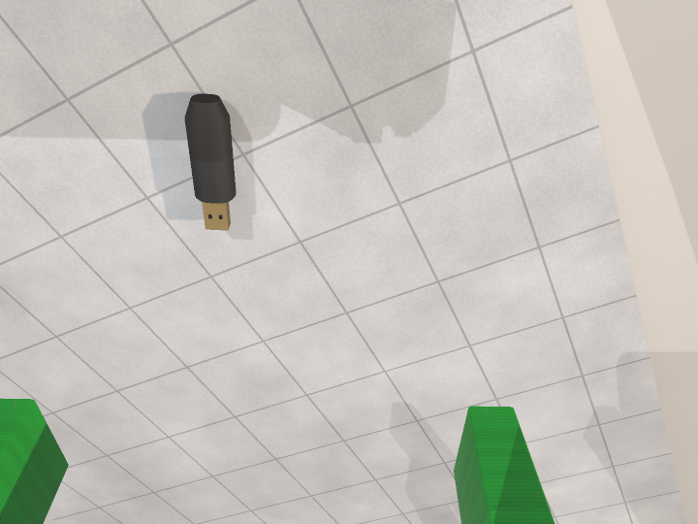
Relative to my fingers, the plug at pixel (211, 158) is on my left.
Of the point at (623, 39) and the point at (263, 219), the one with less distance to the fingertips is the point at (263, 219).
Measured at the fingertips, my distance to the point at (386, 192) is 11.1 cm.
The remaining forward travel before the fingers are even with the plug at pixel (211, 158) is 9.6 cm.
